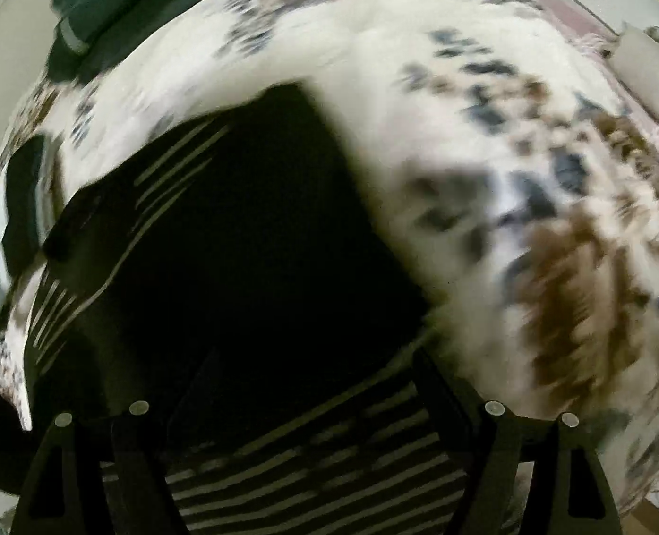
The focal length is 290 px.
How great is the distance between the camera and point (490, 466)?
4.6 centimetres

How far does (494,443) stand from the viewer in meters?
0.054

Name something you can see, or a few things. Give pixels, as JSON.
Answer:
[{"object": "floral bedsheet", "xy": [531, 214]}]

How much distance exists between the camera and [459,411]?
7.0 centimetres

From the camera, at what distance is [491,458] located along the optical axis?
49 millimetres

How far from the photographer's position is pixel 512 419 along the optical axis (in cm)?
6.2
